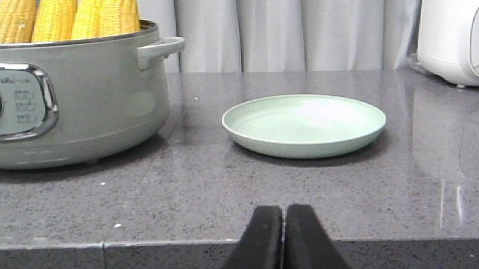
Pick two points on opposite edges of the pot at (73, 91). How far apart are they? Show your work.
Real size ~ 12.3 cm
Edges: (72, 40), (76, 163)
Apparent size = sqrt((76 - 72)**2 + (163 - 40)**2) = 123 px
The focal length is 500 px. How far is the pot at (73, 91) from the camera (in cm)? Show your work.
Distance = focal length * real size / apparent size = 500 * 12.3 / 123 = 50.0 cm
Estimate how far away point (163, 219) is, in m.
0.423
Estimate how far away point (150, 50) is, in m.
0.531
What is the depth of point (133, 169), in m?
0.526
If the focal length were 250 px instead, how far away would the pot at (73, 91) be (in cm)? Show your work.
Distance = focal length * real size / apparent size = 250 * 12.3 / 123 = 25.0 cm
